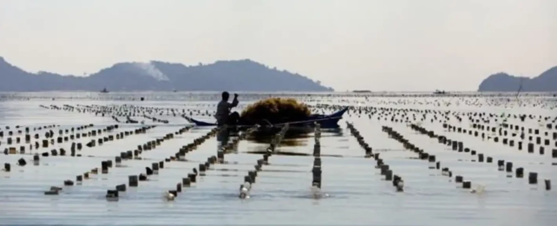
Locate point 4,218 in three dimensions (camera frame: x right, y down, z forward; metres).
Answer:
(-5.27, 2.02, 21.30)

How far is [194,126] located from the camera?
196 feet

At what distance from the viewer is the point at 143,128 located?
57688 millimetres

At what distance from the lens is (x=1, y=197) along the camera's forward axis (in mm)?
24625

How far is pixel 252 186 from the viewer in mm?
26578

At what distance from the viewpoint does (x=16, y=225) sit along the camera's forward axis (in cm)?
2034

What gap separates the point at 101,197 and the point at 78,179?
363 centimetres

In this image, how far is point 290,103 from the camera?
55.7 meters

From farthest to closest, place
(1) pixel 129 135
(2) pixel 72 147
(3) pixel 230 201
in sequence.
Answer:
(1) pixel 129 135 > (2) pixel 72 147 > (3) pixel 230 201

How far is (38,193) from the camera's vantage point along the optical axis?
25281 millimetres

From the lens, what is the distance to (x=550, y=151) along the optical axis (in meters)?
41.2

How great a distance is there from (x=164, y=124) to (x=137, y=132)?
12.5 m

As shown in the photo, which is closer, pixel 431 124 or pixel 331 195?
pixel 331 195

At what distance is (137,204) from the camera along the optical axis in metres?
23.2

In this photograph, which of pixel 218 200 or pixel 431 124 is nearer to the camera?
pixel 218 200

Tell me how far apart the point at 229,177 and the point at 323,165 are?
191 inches

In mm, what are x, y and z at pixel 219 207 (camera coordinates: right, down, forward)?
(-1229, 1950, 22953)

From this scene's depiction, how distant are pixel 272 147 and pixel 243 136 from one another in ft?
26.4

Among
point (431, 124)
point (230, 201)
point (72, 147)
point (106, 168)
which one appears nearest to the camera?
point (230, 201)

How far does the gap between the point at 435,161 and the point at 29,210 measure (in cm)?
1601

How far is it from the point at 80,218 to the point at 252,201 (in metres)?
4.24

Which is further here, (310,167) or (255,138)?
(255,138)

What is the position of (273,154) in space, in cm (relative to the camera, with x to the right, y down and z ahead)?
(-15, 137, 3691)
